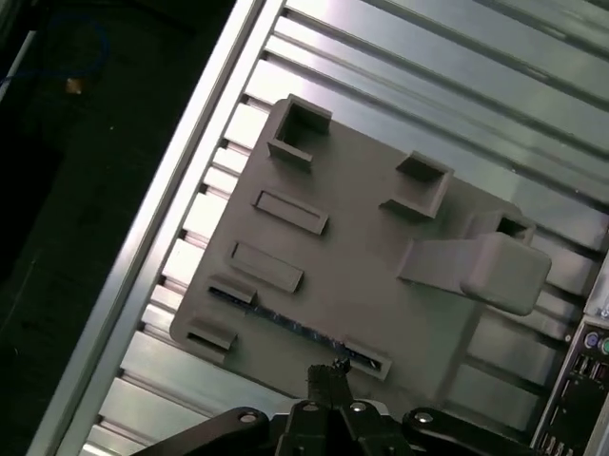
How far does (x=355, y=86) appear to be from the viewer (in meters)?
0.305

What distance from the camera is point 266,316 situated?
0.891ft

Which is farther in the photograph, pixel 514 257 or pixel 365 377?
pixel 365 377

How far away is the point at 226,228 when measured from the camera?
291mm

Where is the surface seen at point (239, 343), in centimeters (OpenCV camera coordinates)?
(-4.9, 8.5, 29.0)

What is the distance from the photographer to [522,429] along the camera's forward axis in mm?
299

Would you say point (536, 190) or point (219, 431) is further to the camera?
point (536, 190)

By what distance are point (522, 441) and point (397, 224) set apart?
201 mm

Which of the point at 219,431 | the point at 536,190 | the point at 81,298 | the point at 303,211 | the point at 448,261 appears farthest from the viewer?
the point at 81,298

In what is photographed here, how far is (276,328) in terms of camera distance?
29.0 centimetres

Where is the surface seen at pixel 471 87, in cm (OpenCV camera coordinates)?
(13.8, -11.9, 30.7)

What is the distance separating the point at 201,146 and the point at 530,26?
0.952 ft

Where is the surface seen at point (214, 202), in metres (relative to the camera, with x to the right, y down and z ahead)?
(-0.070, -0.024, 0.299)

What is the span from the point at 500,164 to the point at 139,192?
102.9 centimetres

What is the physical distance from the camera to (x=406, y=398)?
0.952ft

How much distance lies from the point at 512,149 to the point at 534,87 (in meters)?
0.055

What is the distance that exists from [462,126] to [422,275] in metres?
0.142

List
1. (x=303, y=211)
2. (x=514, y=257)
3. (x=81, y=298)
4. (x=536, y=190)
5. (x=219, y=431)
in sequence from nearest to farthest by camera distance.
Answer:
1. (x=219, y=431)
2. (x=514, y=257)
3. (x=303, y=211)
4. (x=536, y=190)
5. (x=81, y=298)

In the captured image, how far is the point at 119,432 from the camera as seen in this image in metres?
0.292

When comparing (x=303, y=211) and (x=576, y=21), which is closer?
(x=303, y=211)

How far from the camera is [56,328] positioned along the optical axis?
1097 millimetres

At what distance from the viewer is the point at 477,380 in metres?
0.299

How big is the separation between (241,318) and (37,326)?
1110 millimetres
